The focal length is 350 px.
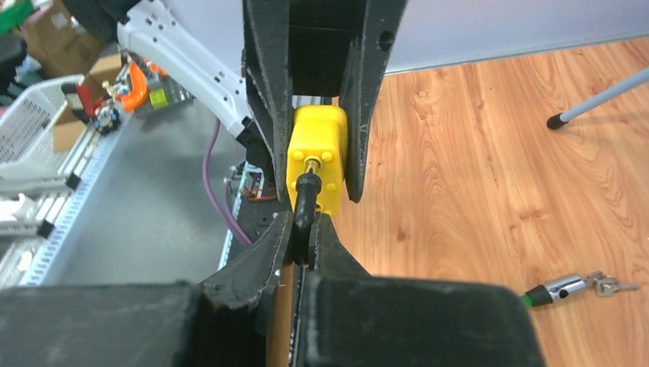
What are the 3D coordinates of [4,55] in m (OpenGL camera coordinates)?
(-1.472, 0.591, -1.538)

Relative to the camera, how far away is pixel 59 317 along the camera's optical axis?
0.103 ft

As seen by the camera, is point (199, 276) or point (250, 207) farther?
point (250, 207)

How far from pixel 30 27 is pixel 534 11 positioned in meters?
3.009

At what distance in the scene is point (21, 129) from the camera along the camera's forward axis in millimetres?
1061

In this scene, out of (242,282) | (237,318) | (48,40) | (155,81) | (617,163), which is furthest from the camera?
(48,40)

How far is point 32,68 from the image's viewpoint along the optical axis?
2337 millimetres

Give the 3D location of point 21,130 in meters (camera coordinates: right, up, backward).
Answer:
(-0.958, 0.169, -1.060)

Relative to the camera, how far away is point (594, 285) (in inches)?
15.69

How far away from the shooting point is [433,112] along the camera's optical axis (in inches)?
23.80

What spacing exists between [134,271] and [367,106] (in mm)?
530

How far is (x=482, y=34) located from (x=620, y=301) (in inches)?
20.18

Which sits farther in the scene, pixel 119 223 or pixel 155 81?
pixel 155 81

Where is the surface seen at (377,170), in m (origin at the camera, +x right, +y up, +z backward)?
(0.084, 0.020, -0.561)

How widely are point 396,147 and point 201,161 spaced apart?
36.4 centimetres

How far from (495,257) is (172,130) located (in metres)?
0.645

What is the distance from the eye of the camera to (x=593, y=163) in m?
0.486

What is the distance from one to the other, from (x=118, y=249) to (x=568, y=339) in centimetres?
64.4

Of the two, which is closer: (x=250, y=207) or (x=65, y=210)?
(x=250, y=207)

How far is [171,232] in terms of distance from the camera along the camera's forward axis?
0.579 m

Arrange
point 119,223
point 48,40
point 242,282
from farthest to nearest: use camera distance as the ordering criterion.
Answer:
point 48,40 > point 119,223 > point 242,282

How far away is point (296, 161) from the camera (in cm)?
15.5

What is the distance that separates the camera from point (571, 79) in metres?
0.577
